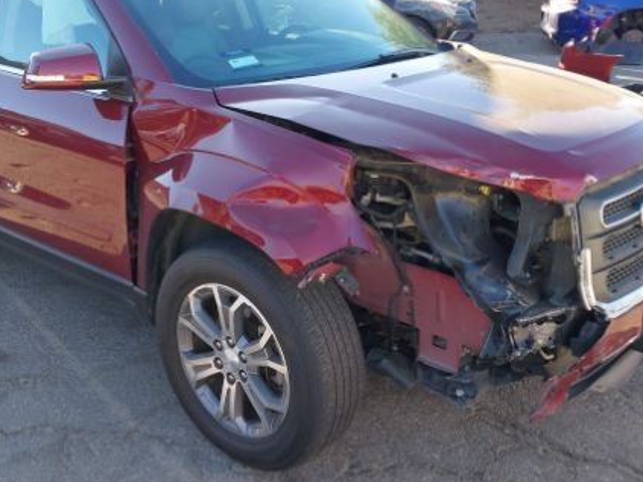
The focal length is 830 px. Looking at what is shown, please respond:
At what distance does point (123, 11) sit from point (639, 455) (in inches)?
102

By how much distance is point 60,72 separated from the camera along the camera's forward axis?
297cm

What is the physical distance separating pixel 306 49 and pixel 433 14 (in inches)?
302

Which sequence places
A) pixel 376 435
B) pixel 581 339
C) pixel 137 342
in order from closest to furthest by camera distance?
pixel 581 339 < pixel 376 435 < pixel 137 342

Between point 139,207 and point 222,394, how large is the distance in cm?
78

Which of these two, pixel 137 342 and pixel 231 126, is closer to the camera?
pixel 231 126

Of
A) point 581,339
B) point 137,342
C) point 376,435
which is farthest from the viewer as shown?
point 137,342

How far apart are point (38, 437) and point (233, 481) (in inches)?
33.4

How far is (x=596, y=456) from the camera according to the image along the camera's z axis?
3.18m

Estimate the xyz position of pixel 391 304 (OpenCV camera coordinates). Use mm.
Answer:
(232, 213, 2808)

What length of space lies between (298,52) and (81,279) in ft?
4.50

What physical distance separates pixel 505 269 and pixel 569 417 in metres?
1.06

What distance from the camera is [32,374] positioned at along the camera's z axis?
12.3 feet

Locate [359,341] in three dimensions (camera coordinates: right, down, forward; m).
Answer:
(0.13, 0.34, 2.81)

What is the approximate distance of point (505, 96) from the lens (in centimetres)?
310

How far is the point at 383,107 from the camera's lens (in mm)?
2827

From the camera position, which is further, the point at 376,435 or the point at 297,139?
the point at 376,435

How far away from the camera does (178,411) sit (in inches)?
136

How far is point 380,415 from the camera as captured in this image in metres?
3.41

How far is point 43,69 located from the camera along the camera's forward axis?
2.97 metres

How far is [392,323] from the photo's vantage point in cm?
292

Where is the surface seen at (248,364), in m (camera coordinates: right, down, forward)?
(-0.26, 0.44, 3.00)

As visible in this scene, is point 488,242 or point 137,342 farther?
point 137,342
